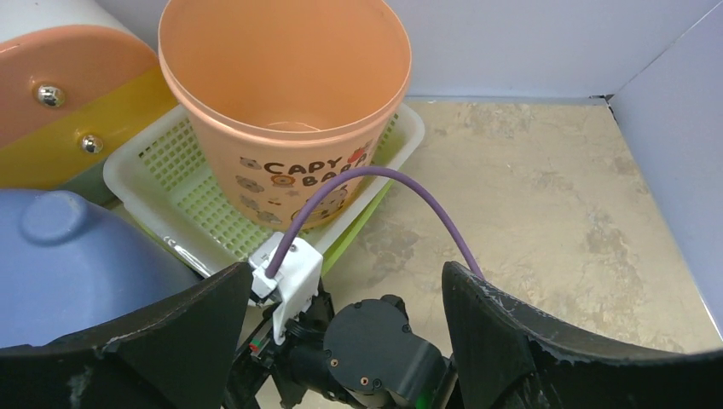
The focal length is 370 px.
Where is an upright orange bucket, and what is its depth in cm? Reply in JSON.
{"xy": [291, 102], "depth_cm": 51.9}
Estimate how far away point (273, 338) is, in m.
0.29
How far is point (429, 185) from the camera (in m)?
0.61
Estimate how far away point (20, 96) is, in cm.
31.0
